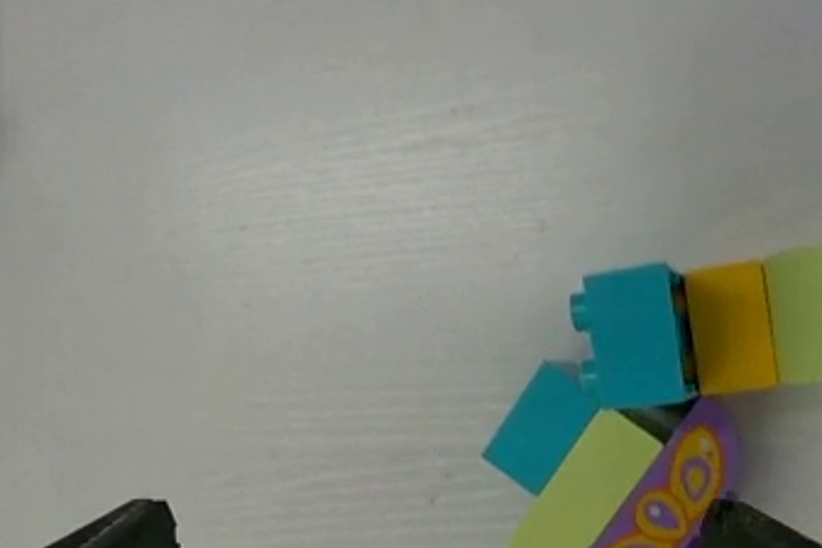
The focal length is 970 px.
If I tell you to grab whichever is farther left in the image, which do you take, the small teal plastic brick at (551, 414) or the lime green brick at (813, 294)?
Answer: The small teal plastic brick
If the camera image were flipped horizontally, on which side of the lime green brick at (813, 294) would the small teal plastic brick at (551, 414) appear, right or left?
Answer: Right
